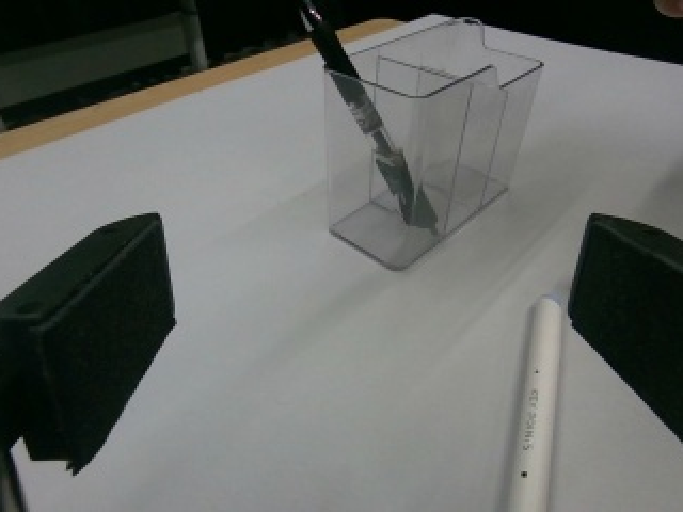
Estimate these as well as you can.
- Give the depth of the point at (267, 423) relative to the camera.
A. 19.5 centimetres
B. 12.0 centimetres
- A
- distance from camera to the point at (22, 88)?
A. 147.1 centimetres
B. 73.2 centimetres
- A
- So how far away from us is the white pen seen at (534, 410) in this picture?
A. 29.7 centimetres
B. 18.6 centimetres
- B
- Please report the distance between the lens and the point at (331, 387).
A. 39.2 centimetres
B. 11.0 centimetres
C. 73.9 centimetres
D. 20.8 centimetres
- D
